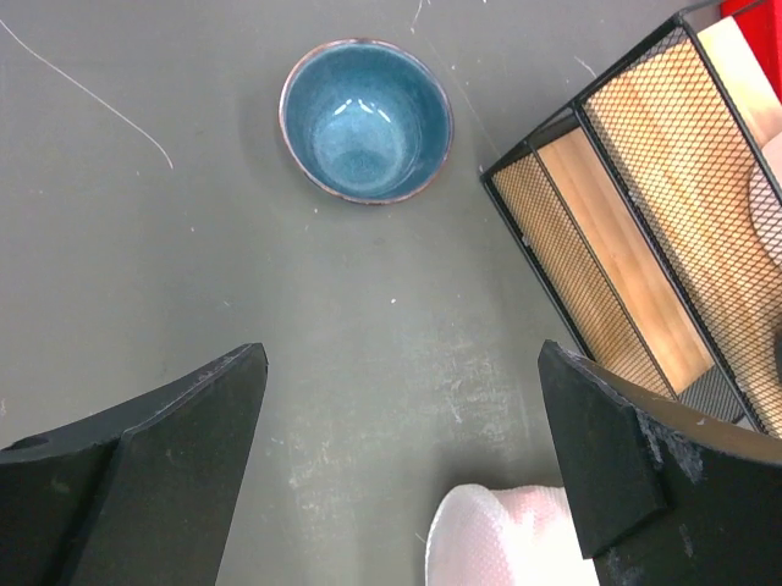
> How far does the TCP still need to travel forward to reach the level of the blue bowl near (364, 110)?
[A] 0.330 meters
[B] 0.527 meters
[A] 0.330 meters
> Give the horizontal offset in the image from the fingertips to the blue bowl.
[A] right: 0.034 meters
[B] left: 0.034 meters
[B] left: 0.034 meters
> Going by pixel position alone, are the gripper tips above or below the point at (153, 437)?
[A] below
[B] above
[B] above
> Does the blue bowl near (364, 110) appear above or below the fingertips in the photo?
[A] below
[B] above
[B] above
